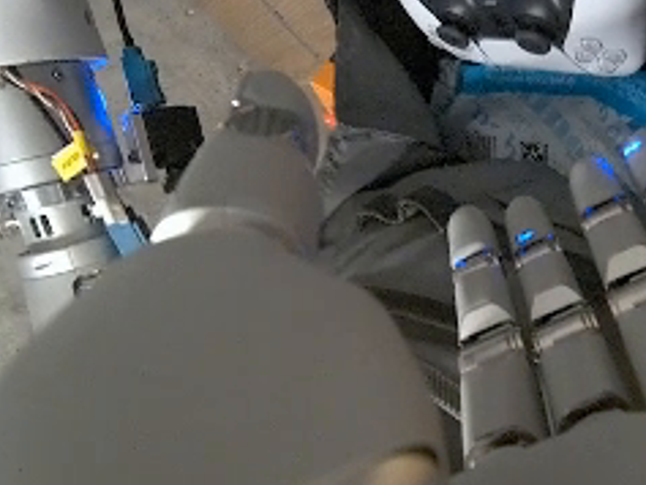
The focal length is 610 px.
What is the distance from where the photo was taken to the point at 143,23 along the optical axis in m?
1.016

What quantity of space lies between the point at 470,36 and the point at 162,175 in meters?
0.172

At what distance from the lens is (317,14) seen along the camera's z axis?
719 mm

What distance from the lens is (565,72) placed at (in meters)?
0.305

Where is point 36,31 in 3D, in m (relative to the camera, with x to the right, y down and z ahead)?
(-0.116, -0.084, 0.323)

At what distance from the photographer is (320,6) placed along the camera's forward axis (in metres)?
0.697

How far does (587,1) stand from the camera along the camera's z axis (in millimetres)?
241

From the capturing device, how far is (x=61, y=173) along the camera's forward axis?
1.079ft

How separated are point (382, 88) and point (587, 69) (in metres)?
0.168

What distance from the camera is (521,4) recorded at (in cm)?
26.7

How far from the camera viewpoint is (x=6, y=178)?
0.334 m

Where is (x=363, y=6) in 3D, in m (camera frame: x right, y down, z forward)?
(0.028, -0.133, 0.389)

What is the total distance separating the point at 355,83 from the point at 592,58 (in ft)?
0.637

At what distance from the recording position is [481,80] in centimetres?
37.4

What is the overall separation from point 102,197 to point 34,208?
2.8cm

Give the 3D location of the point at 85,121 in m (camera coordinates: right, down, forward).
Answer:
(-0.102, -0.051, 0.333)
